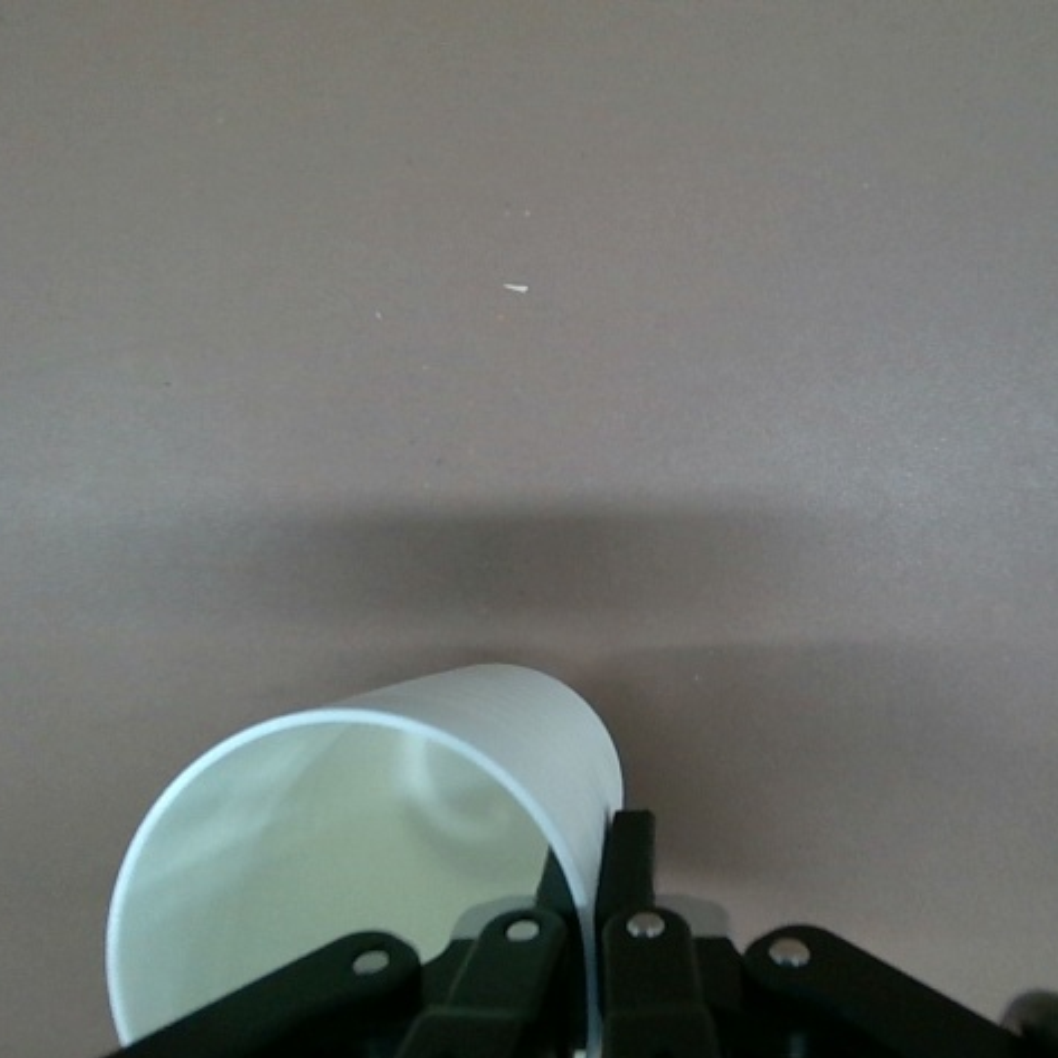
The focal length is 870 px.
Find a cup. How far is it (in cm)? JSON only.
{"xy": [399, 806], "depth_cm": 20.1}
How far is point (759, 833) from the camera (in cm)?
23.3
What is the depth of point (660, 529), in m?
0.233
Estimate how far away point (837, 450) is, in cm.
22.8
